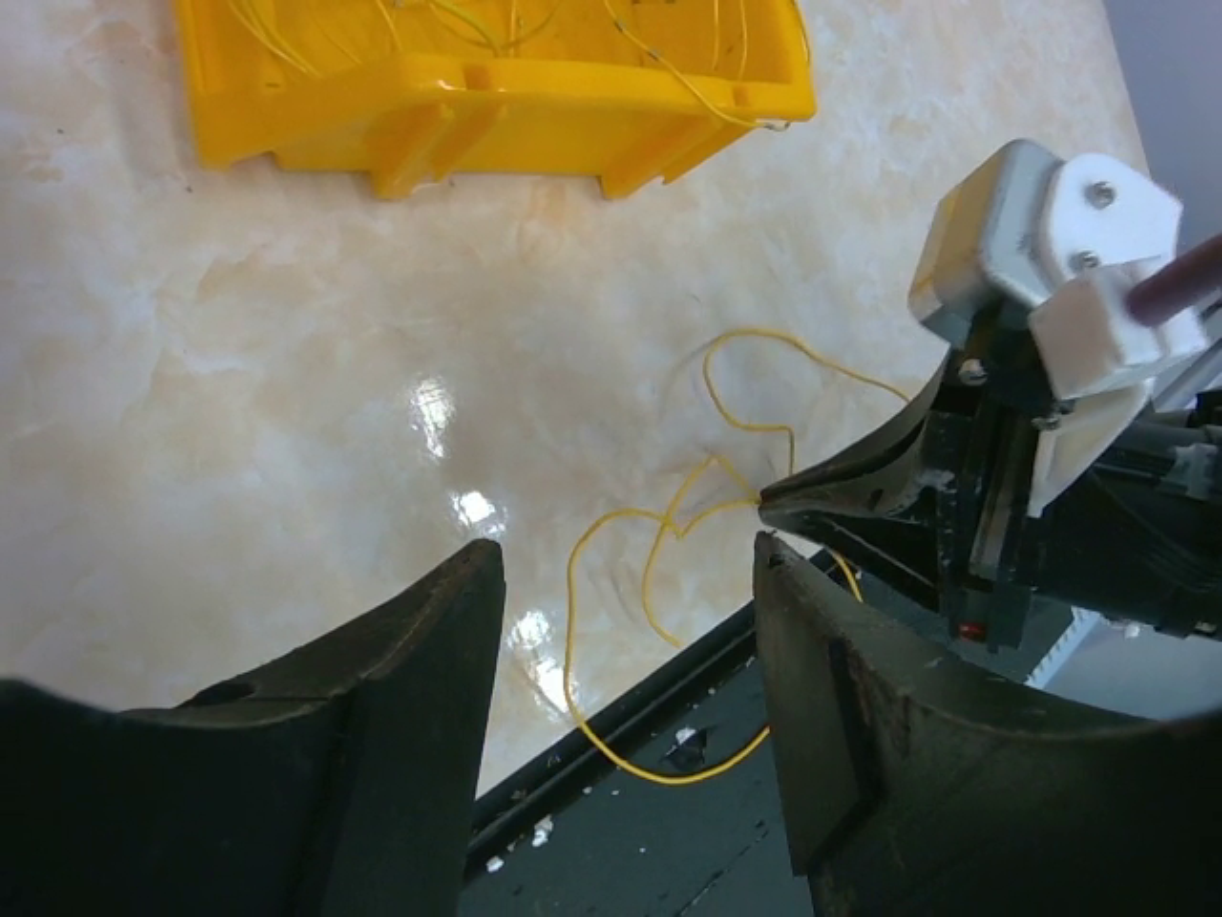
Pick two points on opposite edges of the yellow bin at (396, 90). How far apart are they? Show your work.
True size ≈ 18.2 cm
Opposite edges: (191, 99), (814, 99)
Apparent size = 814 − 191 = 623 px
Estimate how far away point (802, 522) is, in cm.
29.3
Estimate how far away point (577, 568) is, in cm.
27.0
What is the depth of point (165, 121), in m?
0.210
